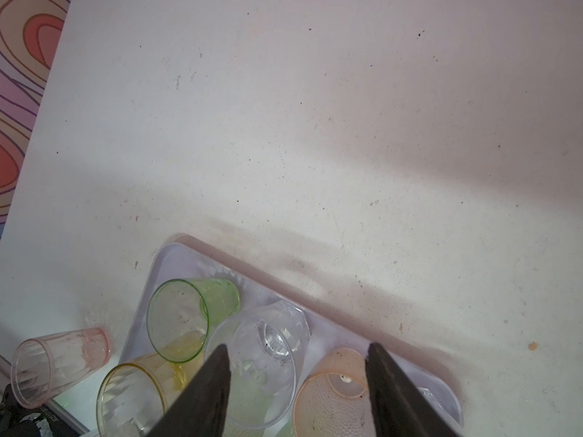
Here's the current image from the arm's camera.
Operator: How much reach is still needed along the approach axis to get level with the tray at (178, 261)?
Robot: About 21.1 cm.
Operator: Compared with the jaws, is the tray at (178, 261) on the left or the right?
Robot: Left.
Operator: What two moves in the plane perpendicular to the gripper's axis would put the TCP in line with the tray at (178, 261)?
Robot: Left by 16.4 cm, down by 11.1 cm.
